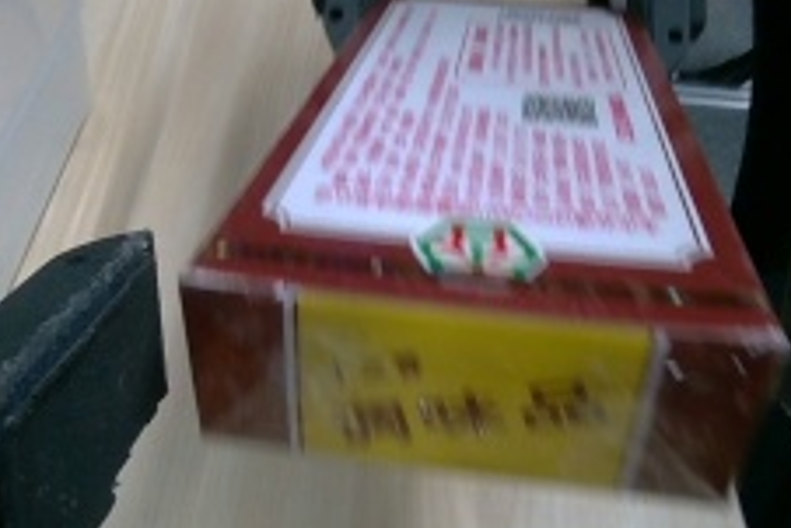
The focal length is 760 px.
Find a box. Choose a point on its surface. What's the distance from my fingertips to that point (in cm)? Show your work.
Where the fingertips would meet: pixel (467, 274), depth ≈ 11.4 cm
Box: pixel (477, 305), depth ≈ 7.8 cm
Forward = object depth - fingertip depth = 7.8 - 11.4 = -3.6 cm
Right of the fingertips ≈ -0.2 cm
Down from the fingertips ≈ 0.1 cm
Distance = sqrt(forward^2 + right^2 + down^2) = sqrt((-3.6)^2 + (-0.2)^2 + 0.1^2) = 3.6 cm
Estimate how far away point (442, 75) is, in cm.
13.2
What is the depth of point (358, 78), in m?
0.130
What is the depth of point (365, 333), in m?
0.080
